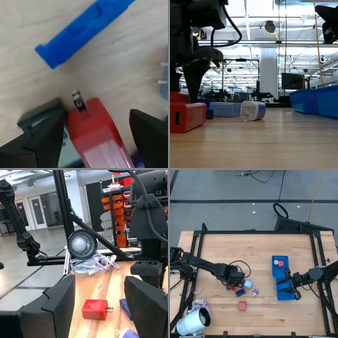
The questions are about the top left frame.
From this vantage point, how far off is the small red block at (91, 132)? Round it.

9 centimetres

